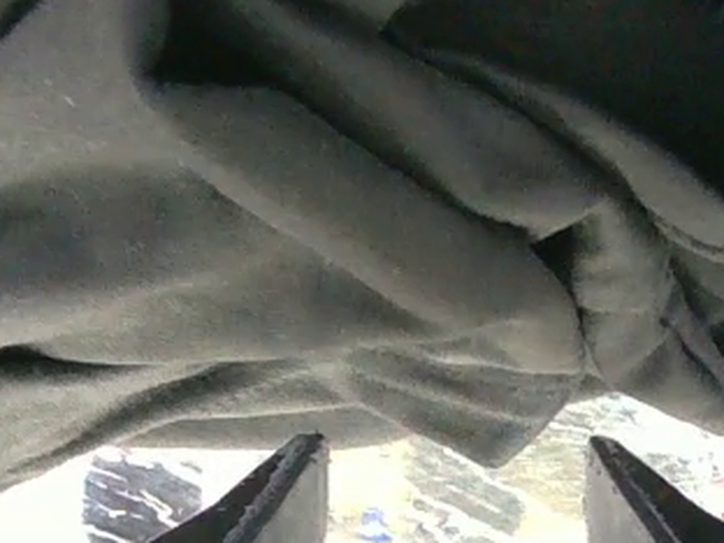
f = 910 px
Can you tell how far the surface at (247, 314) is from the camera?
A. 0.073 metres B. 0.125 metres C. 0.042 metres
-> B.
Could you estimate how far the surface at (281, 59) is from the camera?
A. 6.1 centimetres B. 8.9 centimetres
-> B.
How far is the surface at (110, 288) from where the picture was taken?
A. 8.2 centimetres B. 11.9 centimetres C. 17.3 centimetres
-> B.
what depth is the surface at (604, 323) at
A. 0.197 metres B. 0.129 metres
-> B.
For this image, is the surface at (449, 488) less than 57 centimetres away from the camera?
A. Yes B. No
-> A.
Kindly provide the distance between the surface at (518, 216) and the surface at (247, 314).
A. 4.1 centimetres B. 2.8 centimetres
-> A.
